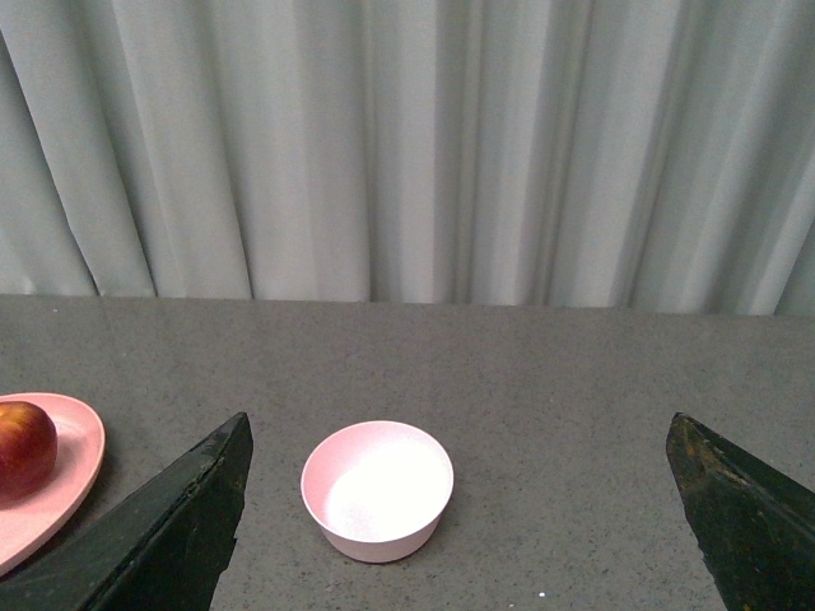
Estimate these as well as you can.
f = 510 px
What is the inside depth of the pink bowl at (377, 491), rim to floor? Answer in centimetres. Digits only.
3.7
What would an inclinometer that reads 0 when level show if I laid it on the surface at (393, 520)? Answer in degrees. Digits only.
3
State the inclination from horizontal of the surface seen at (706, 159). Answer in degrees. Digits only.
88
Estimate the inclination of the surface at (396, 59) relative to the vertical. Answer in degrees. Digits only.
2
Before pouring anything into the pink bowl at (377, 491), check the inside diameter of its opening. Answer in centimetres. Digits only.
11.5
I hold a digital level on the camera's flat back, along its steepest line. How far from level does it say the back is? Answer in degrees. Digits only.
60
